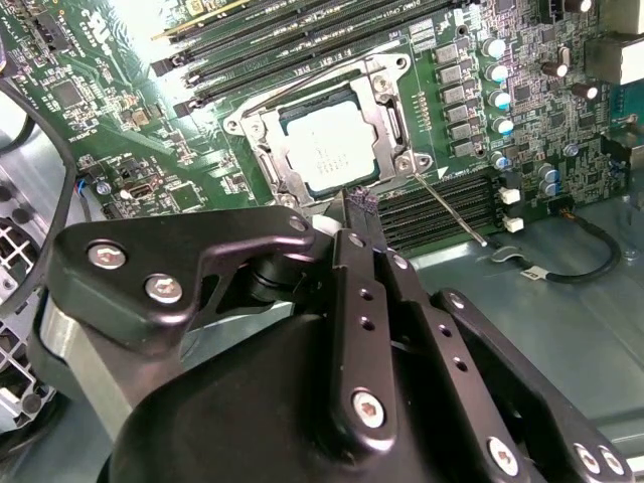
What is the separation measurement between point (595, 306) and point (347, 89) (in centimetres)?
16.3

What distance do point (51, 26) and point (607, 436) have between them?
297 mm

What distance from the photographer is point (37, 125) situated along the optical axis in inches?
8.91

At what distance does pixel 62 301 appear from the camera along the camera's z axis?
70mm

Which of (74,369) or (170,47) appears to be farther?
(170,47)

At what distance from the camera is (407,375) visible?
0.085 m

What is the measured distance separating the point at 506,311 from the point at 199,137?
0.623ft

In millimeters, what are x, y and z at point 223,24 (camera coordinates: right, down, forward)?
(-46, -102, 188)

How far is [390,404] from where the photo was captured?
0.067 m

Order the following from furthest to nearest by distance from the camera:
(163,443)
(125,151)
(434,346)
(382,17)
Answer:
1. (125,151)
2. (382,17)
3. (434,346)
4. (163,443)

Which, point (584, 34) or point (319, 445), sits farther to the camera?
point (584, 34)

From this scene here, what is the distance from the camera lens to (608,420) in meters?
0.149

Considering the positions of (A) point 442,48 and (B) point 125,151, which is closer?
(A) point 442,48

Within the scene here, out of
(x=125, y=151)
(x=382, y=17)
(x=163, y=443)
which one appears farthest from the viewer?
(x=125, y=151)

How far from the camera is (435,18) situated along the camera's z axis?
190 millimetres

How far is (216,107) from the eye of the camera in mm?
210

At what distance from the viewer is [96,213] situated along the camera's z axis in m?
0.256

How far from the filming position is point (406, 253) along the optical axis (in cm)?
25.9

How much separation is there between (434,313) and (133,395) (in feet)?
0.226

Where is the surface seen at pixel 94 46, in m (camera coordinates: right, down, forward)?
(-0.112, -0.095, 0.194)

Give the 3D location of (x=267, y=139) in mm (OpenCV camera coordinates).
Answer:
(-29, -54, 214)

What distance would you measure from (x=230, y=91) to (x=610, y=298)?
8.45 inches

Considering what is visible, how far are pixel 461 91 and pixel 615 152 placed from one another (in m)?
0.094
